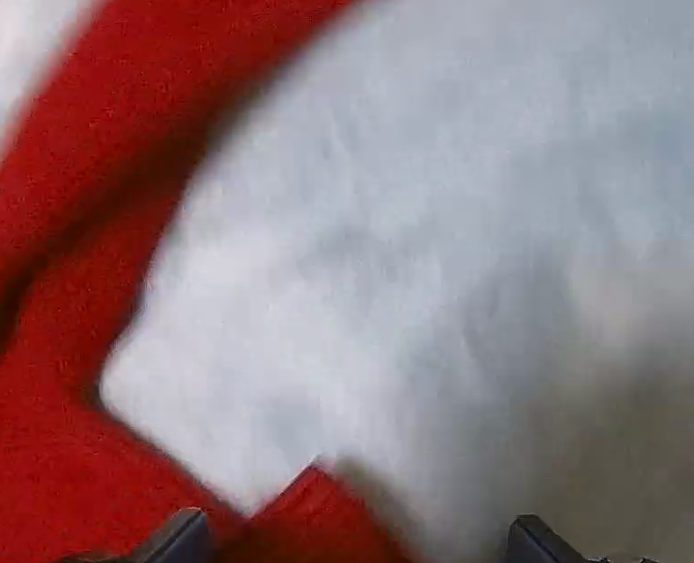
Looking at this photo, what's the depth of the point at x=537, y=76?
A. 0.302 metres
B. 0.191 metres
B
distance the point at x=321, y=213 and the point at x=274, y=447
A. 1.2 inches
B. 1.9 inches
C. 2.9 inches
C
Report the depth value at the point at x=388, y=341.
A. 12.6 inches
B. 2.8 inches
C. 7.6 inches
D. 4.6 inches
C
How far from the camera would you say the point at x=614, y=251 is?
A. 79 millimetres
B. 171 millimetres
B
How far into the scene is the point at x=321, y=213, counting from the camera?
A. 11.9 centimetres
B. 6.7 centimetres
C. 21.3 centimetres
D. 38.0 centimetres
C
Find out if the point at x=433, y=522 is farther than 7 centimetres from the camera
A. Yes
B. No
A
